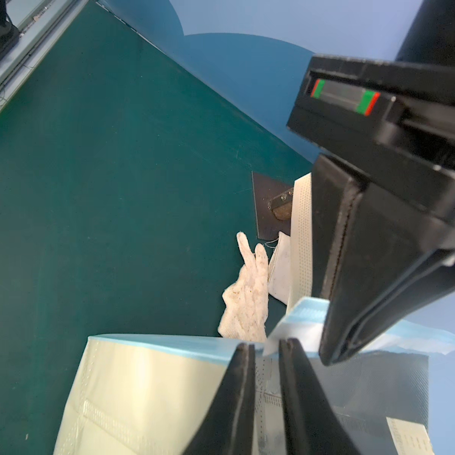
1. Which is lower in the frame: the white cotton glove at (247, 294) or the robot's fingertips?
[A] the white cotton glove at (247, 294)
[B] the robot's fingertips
B
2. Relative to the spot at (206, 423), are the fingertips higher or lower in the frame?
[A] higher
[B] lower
A
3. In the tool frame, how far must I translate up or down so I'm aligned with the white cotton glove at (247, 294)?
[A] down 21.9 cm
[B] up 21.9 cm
A
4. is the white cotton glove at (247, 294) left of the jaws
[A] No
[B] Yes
B
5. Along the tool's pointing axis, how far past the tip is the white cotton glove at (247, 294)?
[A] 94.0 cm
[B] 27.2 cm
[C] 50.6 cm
B
